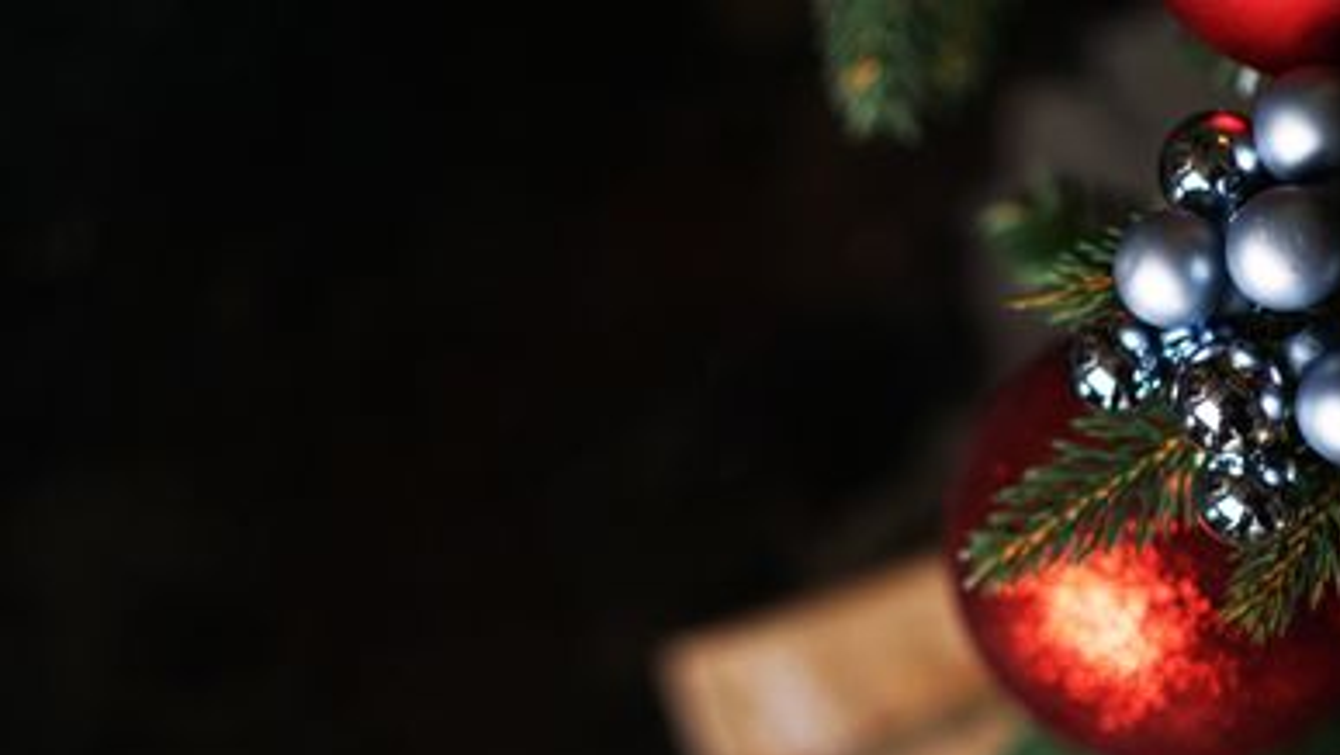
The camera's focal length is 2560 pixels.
Estimate the distance between the camera and the red christmas ball ornament at 1147,621. [centimeters] Format: JSON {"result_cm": 45.5}
I'd like the distance from the camera to the cluster of silver ornaments at 1275,275. [centimeters] Format: JSON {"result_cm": 41.7}
